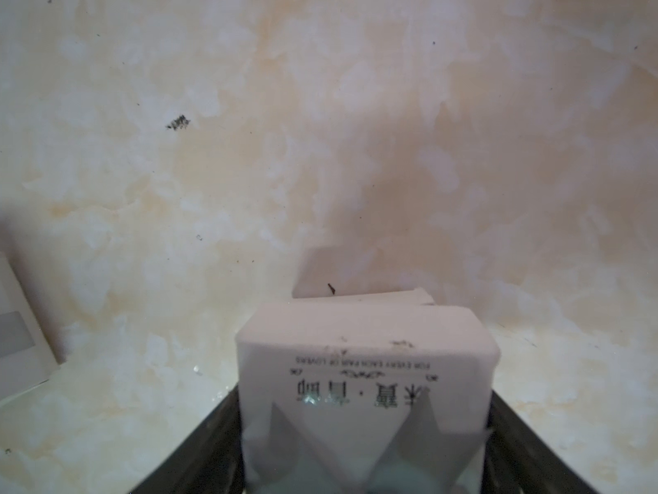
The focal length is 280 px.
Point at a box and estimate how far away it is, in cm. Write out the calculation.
Pixel: (341, 367)
Edge pixels: (240, 397), (490, 397)
Size in the image = 490 - 240 = 250 px
Real size ≈ 7.2 cm
Distance from the camera = focal length × real size / size in the image = 280 × 7.2 / 250 = 8.1 cm
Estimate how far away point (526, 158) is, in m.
0.138
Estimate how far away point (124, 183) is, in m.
0.154
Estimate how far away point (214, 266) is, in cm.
15.1
